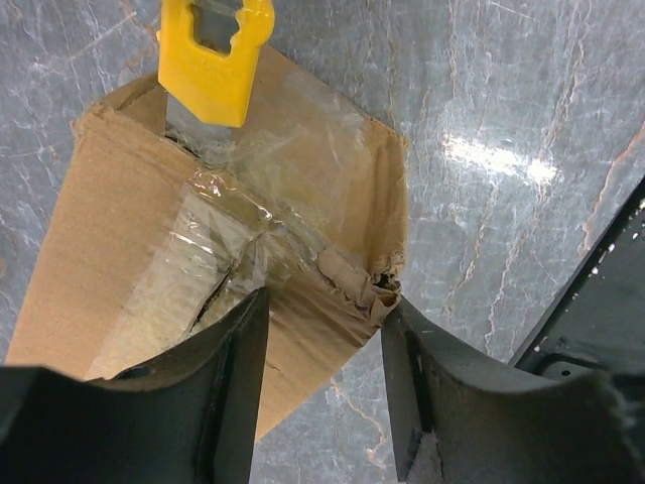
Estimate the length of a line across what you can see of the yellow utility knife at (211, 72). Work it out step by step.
Physical size ≈ 2.4 cm
Endpoints: (158, 72), (254, 72)
Size in pixels = 254 - 158 = 96 px
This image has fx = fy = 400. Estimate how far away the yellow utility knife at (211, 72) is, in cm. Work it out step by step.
Distance = focal length × physical size / size in pixels = 400 × 2.4 / 96 = 10.0 cm
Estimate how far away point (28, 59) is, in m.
0.245
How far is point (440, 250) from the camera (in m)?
0.270
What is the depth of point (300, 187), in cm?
14.2
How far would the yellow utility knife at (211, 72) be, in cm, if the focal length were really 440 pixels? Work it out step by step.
Distance = focal length × physical size / size in pixels = 440 × 2.4 / 96 = 11.0 cm
